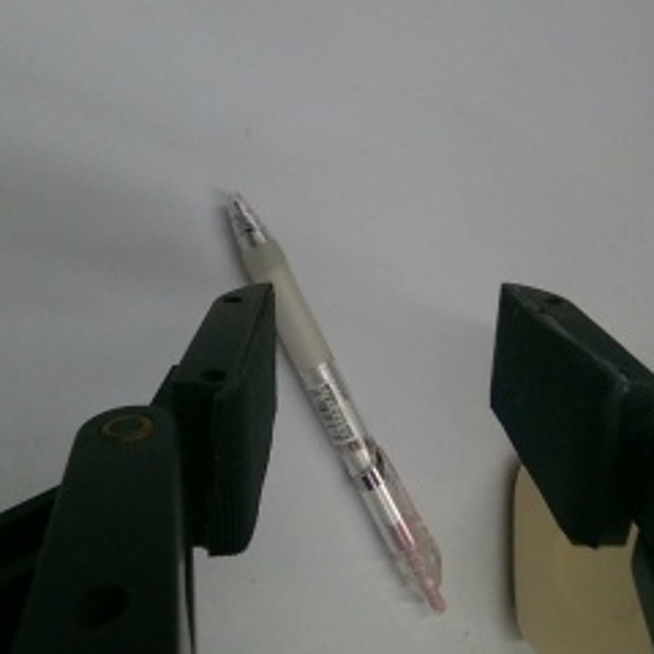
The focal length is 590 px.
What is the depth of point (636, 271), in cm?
32.5
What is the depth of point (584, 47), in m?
0.315
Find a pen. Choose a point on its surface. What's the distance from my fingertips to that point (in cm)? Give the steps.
Where the fingertips would meet: pixel (396, 366), depth ≈ 11.4 cm
Pen: pixel (336, 401), depth ≈ 17.8 cm
Forward = object depth - fingertip depth = 17.8 - 11.4 = 6.4 cm
Right of the fingertips ≈ -1.3 cm
Down from the fingertips ≈ 1.5 cm
Total distance = √(forward² + right² + down²) = √(6.4² + (-1.3)² + 1.5²) = 6.7 cm
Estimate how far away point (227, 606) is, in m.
0.161
